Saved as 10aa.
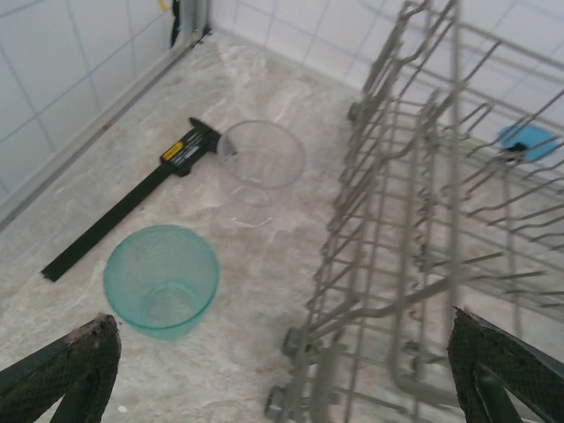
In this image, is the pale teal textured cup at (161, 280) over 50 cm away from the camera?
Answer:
no
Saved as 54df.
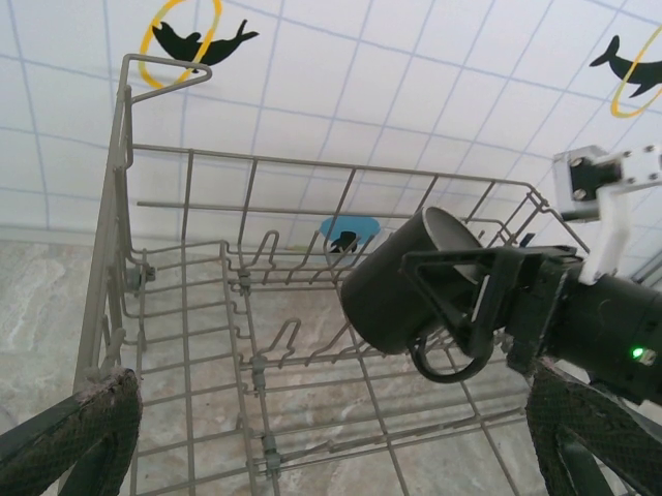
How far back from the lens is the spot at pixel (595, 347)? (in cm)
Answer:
21.0 cm
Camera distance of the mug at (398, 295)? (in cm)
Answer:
28.6 cm
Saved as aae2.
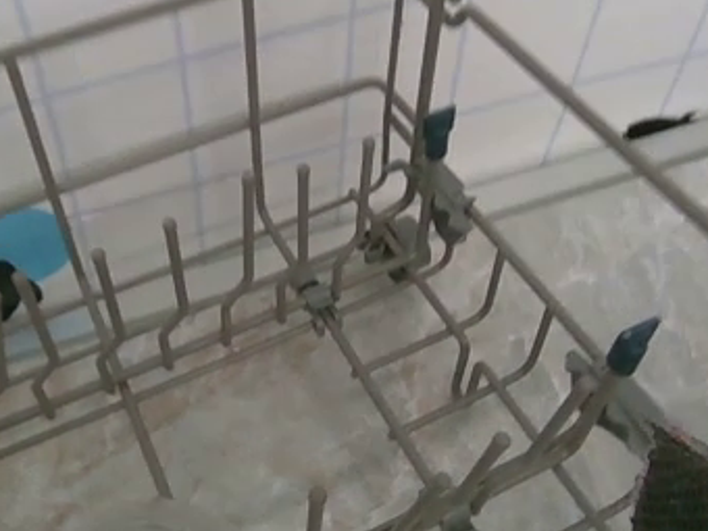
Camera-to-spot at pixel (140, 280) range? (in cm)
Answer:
38.3 cm
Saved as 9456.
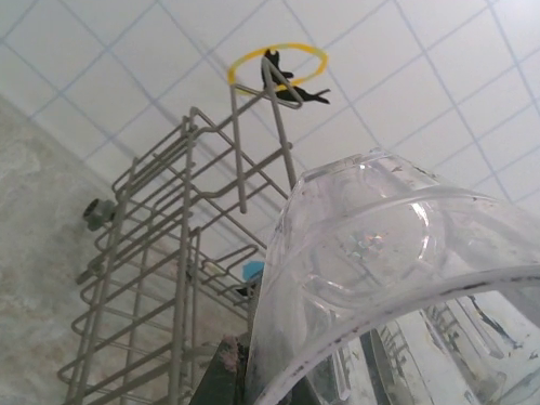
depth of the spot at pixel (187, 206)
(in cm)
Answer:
28.9 cm
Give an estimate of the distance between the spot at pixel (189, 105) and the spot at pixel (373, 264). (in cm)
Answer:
43.3 cm
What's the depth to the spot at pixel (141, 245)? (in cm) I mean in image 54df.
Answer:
52.6 cm
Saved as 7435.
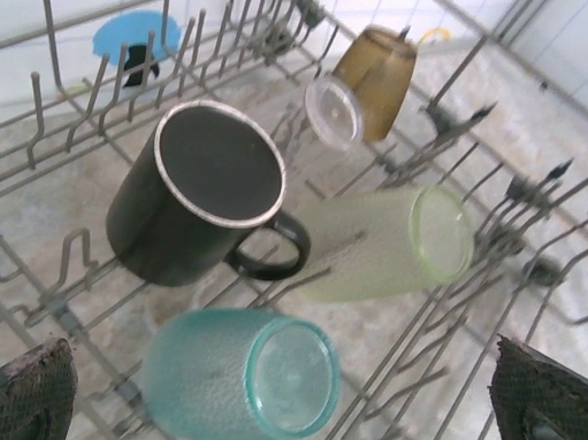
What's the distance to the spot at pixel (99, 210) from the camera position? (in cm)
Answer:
35.4 cm
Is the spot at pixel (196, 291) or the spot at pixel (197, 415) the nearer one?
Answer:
the spot at pixel (197, 415)
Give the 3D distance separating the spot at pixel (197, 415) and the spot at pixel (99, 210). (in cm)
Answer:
22.0 cm
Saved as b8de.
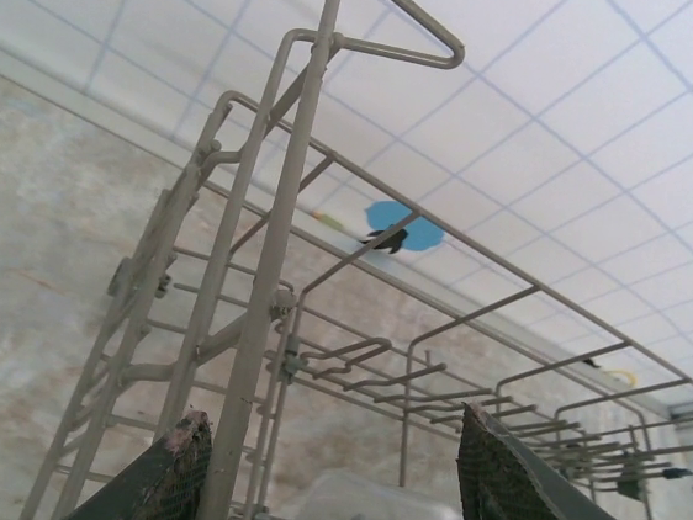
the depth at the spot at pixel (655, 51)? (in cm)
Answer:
33.2 cm
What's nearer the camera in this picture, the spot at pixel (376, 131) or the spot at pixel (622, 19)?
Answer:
the spot at pixel (622, 19)
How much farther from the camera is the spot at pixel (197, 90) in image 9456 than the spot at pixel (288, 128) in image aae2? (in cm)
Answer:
8.2 cm
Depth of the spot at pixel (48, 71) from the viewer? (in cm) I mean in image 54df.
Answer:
37.1 cm
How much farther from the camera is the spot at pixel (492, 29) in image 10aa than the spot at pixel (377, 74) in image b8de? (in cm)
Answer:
8.7 cm
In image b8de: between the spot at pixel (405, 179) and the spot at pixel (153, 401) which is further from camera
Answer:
the spot at pixel (405, 179)
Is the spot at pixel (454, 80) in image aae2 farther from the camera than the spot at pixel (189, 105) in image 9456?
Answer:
no
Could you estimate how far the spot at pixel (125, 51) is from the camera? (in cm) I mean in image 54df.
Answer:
37.1 cm
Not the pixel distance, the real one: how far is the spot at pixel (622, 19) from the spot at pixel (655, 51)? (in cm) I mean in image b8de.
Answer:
3.7 cm
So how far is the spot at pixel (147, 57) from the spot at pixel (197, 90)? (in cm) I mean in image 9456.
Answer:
6.2 cm
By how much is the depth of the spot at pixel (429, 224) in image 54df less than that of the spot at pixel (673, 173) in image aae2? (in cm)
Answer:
18.3 cm
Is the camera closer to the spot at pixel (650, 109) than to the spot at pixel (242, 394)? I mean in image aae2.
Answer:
no
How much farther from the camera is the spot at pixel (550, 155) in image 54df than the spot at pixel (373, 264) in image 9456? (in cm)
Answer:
46.7 cm
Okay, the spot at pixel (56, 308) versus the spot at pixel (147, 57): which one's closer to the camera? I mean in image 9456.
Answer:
the spot at pixel (56, 308)
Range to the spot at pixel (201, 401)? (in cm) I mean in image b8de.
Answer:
31.7 cm
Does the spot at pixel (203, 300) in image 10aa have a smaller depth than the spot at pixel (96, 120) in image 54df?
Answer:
yes
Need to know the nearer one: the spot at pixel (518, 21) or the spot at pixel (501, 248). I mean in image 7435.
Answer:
the spot at pixel (501, 248)
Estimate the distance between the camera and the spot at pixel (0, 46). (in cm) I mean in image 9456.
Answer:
43.2 cm
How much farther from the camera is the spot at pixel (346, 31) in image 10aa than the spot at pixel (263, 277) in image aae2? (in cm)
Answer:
15.0 cm
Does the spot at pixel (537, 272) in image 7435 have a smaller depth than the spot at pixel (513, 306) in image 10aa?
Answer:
no
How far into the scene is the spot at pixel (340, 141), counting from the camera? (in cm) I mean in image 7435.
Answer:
31.0 cm
